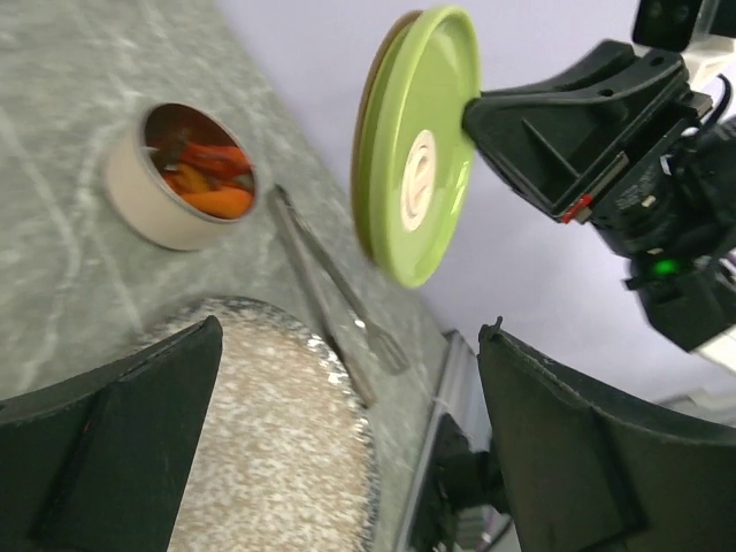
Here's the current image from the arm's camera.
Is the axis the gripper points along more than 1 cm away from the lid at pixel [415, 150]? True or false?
true

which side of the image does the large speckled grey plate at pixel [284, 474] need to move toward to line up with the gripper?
right

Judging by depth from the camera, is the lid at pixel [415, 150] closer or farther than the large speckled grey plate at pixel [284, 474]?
closer

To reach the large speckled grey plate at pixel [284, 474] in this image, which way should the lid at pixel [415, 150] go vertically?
down

